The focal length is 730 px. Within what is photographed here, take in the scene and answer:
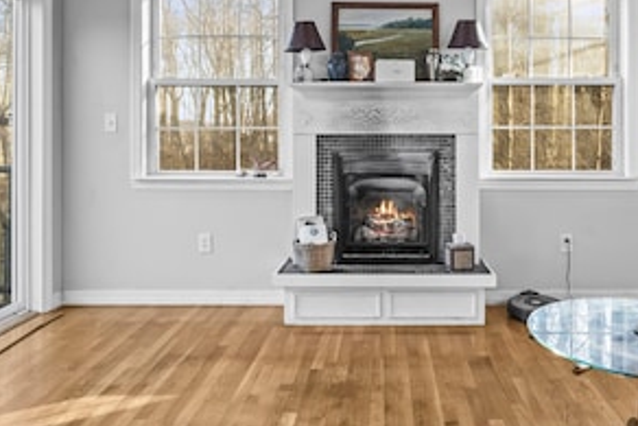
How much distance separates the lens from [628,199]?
4489mm

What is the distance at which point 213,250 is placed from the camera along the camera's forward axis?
4.84 meters

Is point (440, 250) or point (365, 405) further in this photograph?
point (440, 250)

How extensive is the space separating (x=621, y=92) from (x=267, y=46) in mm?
2322

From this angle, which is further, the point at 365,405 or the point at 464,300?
the point at 464,300

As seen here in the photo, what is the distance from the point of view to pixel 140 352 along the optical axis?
3954 millimetres

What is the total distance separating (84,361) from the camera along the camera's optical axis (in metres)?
3.84

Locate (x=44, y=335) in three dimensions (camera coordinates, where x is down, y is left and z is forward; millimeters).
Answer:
(656, 1496, 4315)

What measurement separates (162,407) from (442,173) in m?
2.19

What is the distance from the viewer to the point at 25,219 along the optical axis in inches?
185

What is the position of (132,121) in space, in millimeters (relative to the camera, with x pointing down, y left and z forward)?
(-602, 1182, 4774)

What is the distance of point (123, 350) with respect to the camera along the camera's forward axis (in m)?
4.00

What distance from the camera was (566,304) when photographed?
2.79m

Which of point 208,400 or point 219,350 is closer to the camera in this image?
point 208,400

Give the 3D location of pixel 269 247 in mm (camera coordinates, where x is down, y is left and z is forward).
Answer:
(212, 301, 4796)

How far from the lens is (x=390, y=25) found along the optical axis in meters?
4.52

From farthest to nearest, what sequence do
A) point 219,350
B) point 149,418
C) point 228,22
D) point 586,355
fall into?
1. point 228,22
2. point 219,350
3. point 149,418
4. point 586,355

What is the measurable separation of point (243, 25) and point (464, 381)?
266 centimetres

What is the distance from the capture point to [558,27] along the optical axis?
4.49 meters

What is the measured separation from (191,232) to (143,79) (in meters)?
1.03

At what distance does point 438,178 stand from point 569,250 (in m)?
0.98

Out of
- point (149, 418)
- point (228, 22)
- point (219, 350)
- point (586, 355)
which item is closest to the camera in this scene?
point (586, 355)

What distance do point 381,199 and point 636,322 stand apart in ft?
7.32
